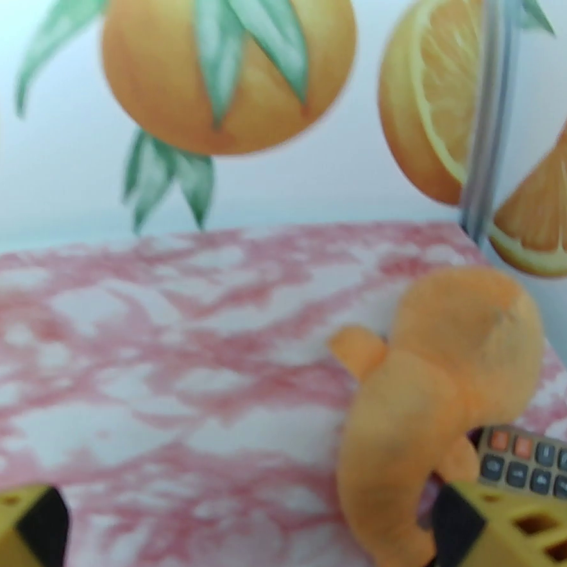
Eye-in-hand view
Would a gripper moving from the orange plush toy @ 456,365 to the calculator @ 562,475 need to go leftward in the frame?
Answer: no
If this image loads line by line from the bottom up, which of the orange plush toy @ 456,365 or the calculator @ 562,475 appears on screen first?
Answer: the calculator
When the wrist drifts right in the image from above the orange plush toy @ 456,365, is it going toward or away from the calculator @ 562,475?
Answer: toward
